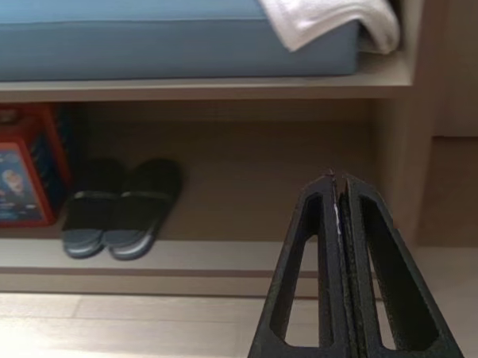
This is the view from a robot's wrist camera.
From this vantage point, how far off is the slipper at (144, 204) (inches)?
39.4in
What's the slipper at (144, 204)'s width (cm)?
10.1cm
